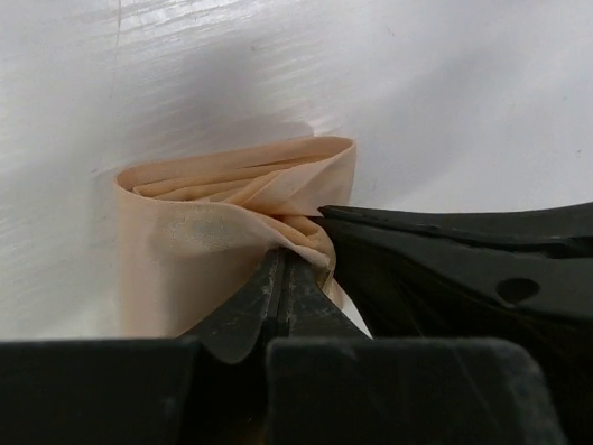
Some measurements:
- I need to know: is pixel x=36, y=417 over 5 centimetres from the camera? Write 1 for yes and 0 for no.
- 0
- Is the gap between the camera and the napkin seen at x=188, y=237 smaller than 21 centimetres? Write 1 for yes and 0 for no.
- 1
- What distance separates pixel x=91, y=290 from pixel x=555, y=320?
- 14.2 centimetres
